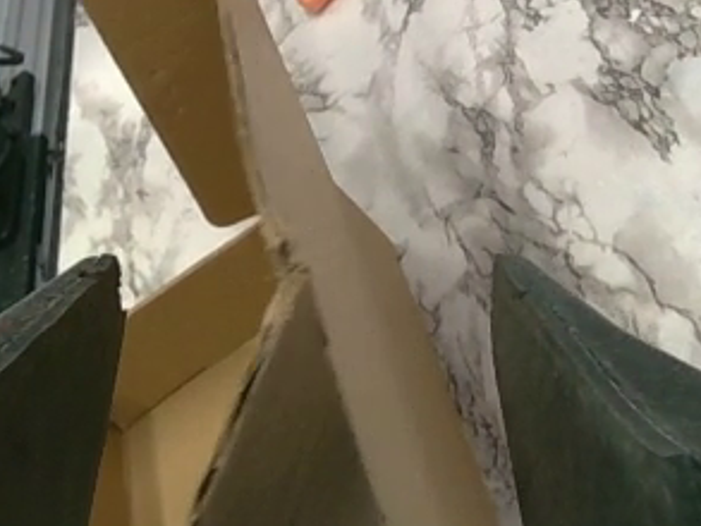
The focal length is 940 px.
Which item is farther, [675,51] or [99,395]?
[675,51]

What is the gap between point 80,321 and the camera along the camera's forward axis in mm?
120

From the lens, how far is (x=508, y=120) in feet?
1.54

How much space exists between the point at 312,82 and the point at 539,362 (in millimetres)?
491

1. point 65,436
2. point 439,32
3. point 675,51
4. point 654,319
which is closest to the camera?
point 65,436

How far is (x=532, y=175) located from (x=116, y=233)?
0.30 meters

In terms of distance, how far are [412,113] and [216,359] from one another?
169 millimetres

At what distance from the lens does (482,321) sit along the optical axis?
42.3cm

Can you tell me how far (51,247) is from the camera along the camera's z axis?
659mm

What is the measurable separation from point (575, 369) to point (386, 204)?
1.305 feet

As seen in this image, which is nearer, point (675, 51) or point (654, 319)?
point (654, 319)

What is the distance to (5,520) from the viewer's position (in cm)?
9.6

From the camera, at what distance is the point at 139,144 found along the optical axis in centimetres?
65.7

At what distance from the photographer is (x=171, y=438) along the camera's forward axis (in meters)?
0.49

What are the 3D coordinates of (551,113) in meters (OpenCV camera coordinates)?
(0.099, -0.074, 0.457)

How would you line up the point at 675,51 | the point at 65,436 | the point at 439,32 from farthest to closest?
the point at 439,32 → the point at 675,51 → the point at 65,436

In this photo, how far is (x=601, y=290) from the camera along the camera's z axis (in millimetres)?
397

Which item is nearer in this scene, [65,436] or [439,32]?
[65,436]

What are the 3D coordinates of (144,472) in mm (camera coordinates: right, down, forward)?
(-106, 106, 495)

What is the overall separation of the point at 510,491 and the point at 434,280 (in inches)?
4.36

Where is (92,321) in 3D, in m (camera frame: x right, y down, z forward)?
(-0.035, 0.008, 0.127)

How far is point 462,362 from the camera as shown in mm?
420
